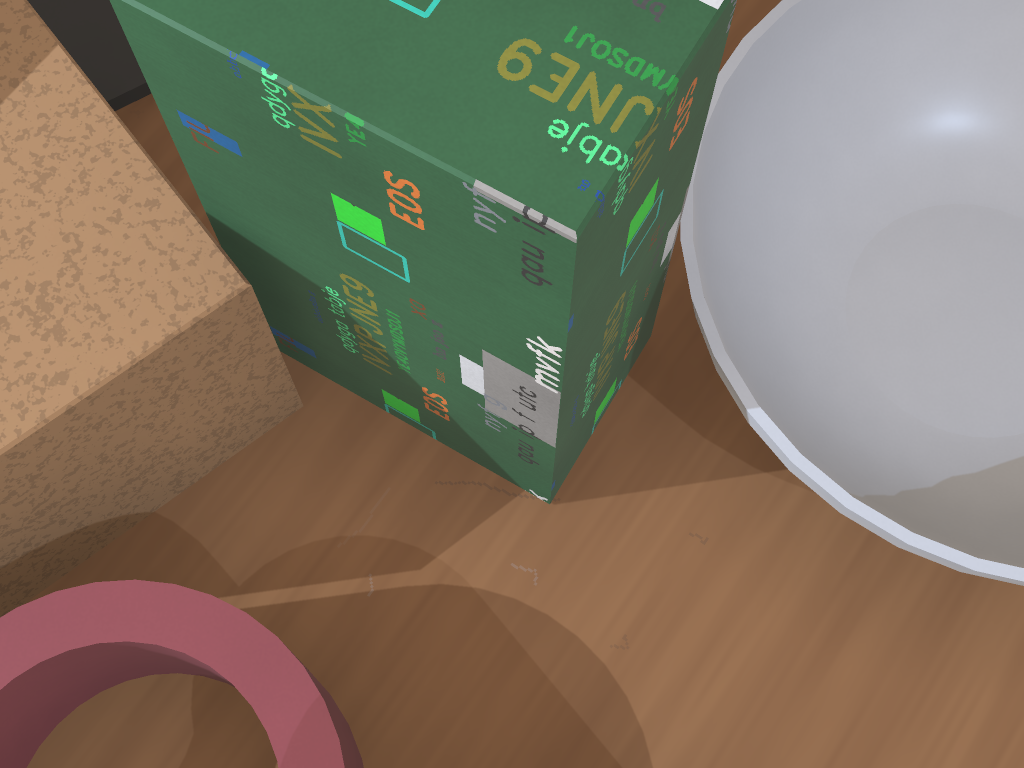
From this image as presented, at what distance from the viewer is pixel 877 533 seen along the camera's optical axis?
0.31 meters

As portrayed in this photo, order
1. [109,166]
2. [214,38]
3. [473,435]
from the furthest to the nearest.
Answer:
1. [473,435]
2. [109,166]
3. [214,38]

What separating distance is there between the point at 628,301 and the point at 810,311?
0.307 feet

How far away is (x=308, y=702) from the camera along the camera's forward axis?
0.968 feet

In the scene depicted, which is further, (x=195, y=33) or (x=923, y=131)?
(x=923, y=131)

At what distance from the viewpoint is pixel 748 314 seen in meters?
0.36

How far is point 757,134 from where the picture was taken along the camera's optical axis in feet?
1.20

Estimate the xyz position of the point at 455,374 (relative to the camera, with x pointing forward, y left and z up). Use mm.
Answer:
(307, 13, 2)

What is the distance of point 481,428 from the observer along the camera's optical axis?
333 mm

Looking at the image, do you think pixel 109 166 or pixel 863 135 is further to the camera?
pixel 863 135

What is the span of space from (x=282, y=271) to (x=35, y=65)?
0.08 m

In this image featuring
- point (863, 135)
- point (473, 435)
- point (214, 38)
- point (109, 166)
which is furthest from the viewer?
point (863, 135)

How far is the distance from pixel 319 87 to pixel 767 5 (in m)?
0.24

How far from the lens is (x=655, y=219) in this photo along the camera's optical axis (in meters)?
0.28

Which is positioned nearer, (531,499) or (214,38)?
(214,38)

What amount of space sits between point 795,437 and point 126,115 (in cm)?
22.0

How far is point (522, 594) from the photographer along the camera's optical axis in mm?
352

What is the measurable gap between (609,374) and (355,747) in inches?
4.41

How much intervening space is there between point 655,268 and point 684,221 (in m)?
0.02

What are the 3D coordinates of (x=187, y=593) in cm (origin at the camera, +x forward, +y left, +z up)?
(30.4, 7.4, -4.8)

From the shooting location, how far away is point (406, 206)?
238 millimetres

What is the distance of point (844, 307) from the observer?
0.38 meters

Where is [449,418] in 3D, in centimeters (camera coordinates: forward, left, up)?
(34.1, 1.6, -0.9)
